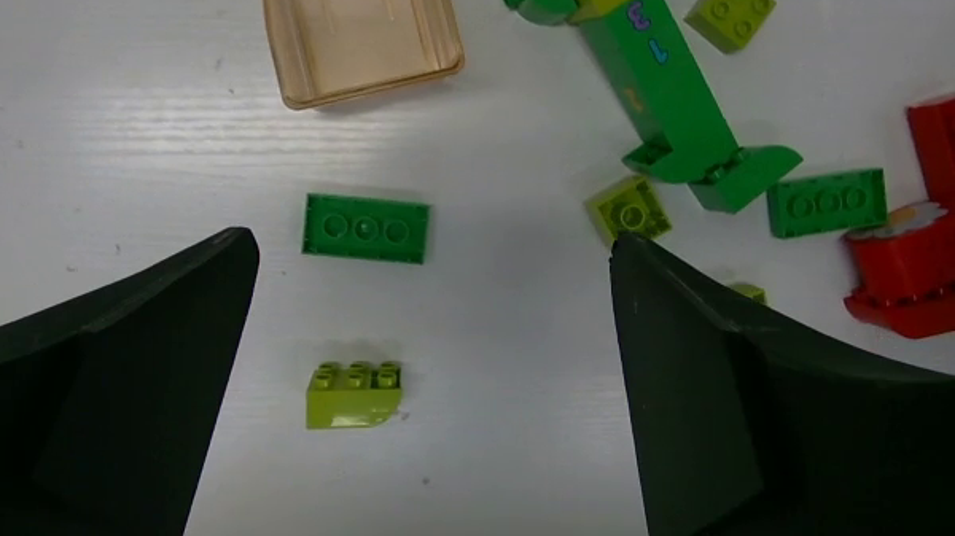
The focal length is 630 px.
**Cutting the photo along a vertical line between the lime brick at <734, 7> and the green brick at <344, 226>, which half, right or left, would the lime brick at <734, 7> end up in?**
right

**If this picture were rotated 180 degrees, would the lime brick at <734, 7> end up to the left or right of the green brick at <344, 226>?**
left

